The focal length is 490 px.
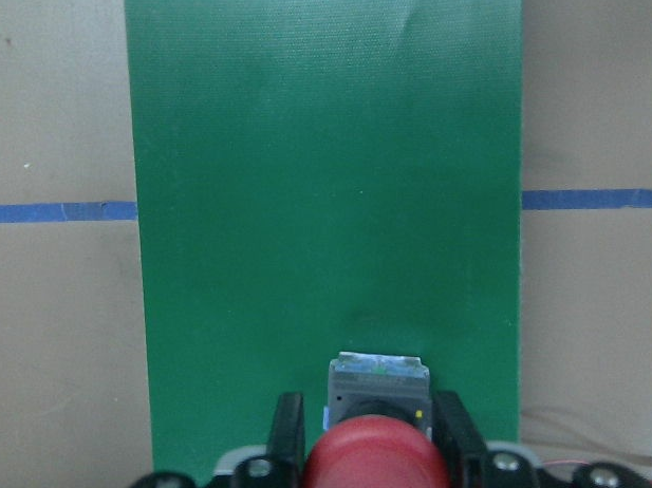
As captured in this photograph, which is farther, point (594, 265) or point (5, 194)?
point (5, 194)

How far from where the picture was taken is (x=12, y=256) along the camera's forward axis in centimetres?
27.7

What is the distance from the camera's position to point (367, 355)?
192mm

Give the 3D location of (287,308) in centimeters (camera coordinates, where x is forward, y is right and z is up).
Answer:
(19.5, -1.5, -2.6)

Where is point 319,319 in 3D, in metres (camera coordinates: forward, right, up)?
(0.194, -0.003, -0.030)

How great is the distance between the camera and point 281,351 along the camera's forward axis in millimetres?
196

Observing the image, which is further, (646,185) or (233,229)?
(646,185)

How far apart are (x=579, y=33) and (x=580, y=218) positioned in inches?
3.67

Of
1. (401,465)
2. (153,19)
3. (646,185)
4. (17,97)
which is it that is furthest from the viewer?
(17,97)

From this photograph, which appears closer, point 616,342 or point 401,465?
point 401,465

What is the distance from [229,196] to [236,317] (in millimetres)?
48

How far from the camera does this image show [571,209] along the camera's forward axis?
25.3 centimetres

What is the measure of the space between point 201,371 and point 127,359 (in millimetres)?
101

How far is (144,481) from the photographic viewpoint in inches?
4.17

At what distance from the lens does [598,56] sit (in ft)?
0.804

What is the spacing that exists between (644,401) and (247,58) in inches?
10.30

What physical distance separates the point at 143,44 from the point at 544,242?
21.0 cm

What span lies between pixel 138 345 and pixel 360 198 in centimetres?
16.5

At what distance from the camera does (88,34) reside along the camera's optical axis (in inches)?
10.38

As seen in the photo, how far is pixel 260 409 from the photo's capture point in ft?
0.653

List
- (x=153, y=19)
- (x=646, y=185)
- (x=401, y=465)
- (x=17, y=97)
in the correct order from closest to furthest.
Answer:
(x=401, y=465)
(x=153, y=19)
(x=646, y=185)
(x=17, y=97)

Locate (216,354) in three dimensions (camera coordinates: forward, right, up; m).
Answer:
(0.198, -0.044, -0.044)

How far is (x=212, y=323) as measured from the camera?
0.197 metres
